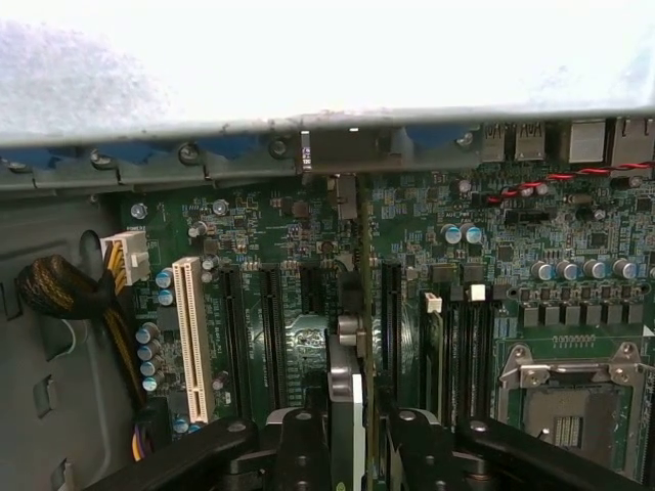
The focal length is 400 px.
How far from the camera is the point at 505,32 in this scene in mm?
47

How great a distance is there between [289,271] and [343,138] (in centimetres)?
12.6

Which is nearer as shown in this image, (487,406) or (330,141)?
(330,141)

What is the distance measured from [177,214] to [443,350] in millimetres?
153

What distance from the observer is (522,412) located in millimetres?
217

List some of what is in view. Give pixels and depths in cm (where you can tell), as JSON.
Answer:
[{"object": "green motherboard", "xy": [306, 247], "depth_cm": 20.4}, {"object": "CPU socket", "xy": [562, 398], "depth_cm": 21.3}, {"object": "gpu", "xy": [346, 342]}]

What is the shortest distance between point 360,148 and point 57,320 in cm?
14.9

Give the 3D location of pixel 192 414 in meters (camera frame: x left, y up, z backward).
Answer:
(0.070, -0.086, -0.209)

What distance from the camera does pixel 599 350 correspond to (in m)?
0.210

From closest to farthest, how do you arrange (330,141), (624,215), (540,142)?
(330,141)
(540,142)
(624,215)

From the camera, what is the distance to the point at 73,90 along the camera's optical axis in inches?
1.94

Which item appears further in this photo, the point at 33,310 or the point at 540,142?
the point at 540,142

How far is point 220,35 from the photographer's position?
4.8 cm

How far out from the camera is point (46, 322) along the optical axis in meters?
0.161

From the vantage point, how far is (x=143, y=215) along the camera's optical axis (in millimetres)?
203

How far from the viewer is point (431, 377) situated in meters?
0.210

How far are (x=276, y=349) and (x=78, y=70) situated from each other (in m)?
0.181

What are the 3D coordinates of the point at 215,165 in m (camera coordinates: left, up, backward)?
(0.025, 0.019, -0.092)
